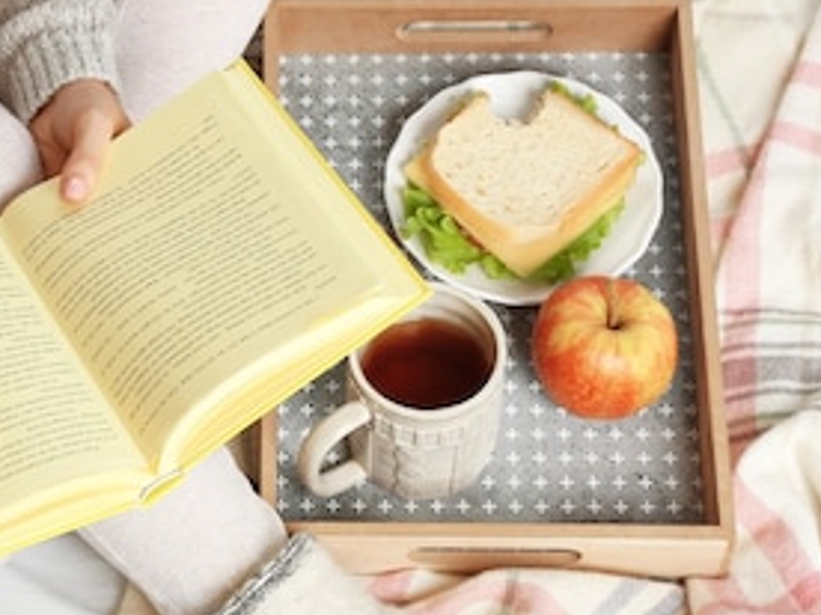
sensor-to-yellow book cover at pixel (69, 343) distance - 119.5 centimeters.
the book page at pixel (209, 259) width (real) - 14.1 centimeters.
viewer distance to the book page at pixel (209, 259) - 119.5 centimeters.
